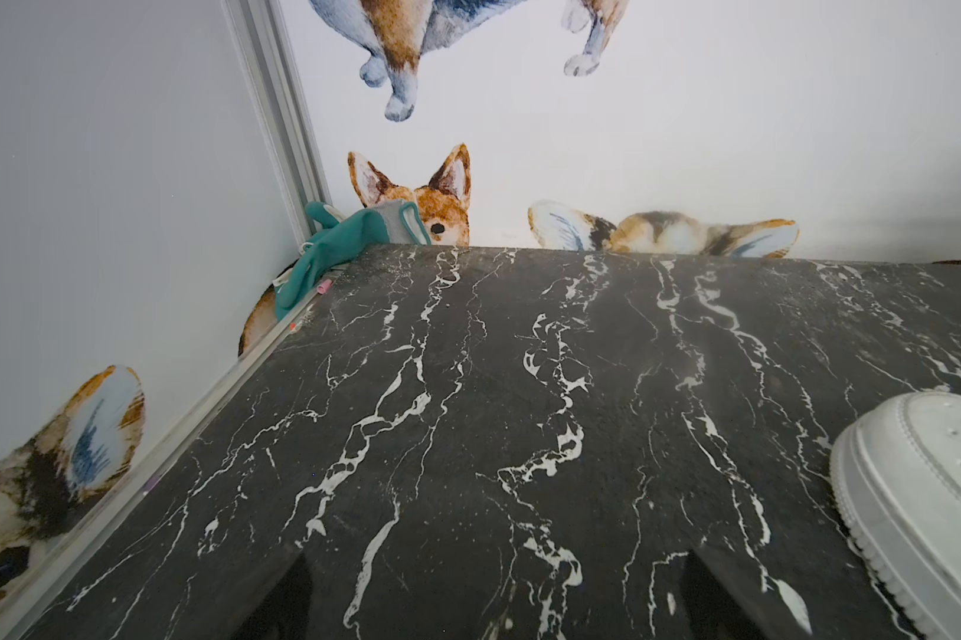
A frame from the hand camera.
- the white low-top sneaker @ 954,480 separation from fingertips: 0.22 meters
- the teal cloth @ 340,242 left or right of hand: left
- the teal cloth distance from viewpoint: 0.43 meters
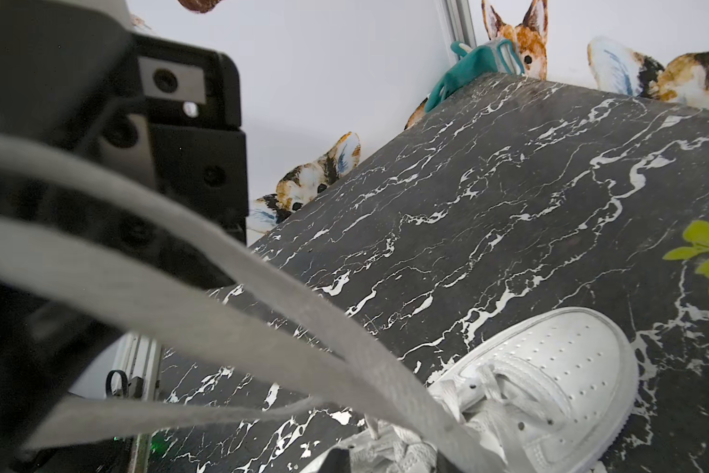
- the shoe @ 542,389 separation from fingertips: 0.12 meters
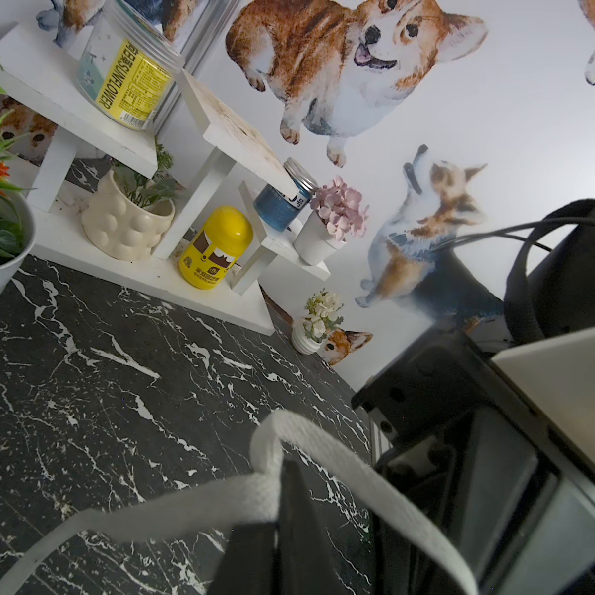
- the white flower pot @ 317,244 separation from fingertips: 0.42 meters
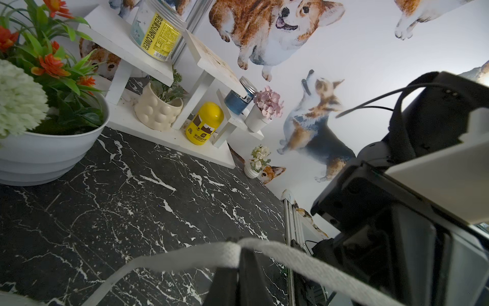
- the yellow container @ 207,119 separation from fingertips: 0.42 meters
